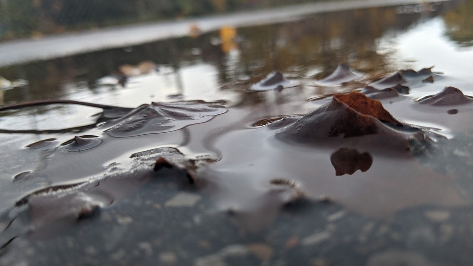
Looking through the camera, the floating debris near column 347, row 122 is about 7.3 inches away.
